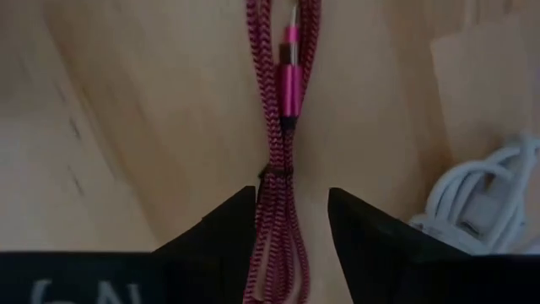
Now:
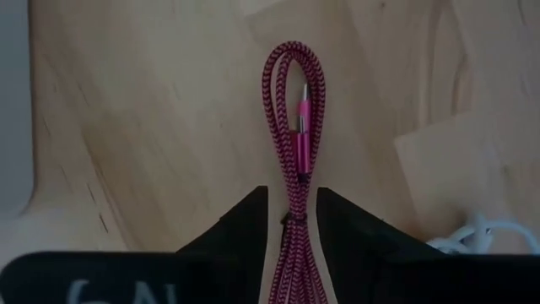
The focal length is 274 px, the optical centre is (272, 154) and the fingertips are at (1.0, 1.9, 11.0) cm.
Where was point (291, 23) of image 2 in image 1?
out of view
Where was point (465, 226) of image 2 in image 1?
[505, 147]
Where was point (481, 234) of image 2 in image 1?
[527, 155]
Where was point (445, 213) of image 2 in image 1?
[481, 136]
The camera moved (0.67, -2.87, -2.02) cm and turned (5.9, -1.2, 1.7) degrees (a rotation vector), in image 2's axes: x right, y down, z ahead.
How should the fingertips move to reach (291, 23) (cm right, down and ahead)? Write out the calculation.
In image 1: out of view, so can't triangulate
Depth ≈ 12.7 cm
Right of the camera = (x - centre x) × depth / focal length = (291 - 272) × 12.7 / 274 = 0.9 cm
Down from the camera = (y - centre y) × depth / focal length = (23 - 154) × 12.7 / 274 = -6.1 cm
From the fingertips = (right, down, depth) - fingertips = (0.9, -6.1, 12.7) - (1.0, 1.9, 11.0) = (-0.1, -8.0, 1.7) cm
Between the fingers? no
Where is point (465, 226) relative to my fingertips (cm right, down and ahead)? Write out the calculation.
In image 1: (505, 147)
Lens distortion: small
Without the rotation = (505, 147) rotated by (-5.9, 1.2, -1.7) degrees = (516, 168)
Disparity in y = 168 - 226 = -58 px
Pixels from centre = 168 - 154 = 14 px
Depth = (focal length × move down - pixels from centre × move ahead) / disparity = (274 × (-2.87) - 14 × (-2.02)) / (-58) = (-786.38 - (-28.28)) / (-58) = -758.1 / (-58) = 13.1 cm
Right of the camera ≈ 9.4 cm
Down from the camera ≈ 3.5 cm
From the fingertips = (right, down, depth) - fingertips = (9.4, 3.5, 13.1) - (1.0, 1.9, 11.0) = (8.4, 1.6, 2.1) cm
Between the fingers? no
